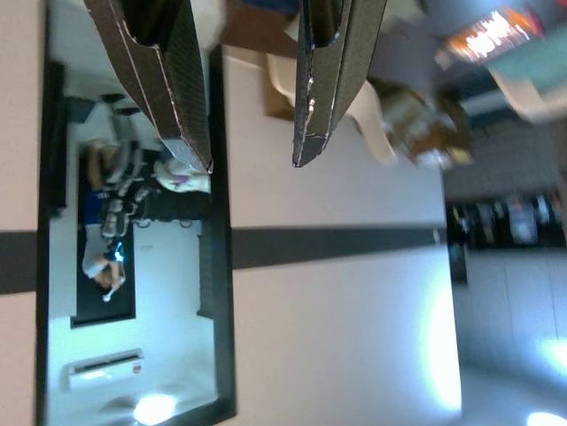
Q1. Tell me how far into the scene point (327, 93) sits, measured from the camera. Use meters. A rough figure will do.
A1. 0.08

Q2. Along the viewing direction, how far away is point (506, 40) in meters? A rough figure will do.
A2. 0.86

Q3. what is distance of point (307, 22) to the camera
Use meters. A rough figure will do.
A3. 0.07

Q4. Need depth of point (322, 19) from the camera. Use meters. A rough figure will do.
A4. 0.07

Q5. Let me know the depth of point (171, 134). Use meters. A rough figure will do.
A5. 0.09

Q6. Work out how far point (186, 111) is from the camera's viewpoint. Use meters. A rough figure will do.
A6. 0.08

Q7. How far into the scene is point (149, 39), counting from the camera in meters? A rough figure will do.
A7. 0.07

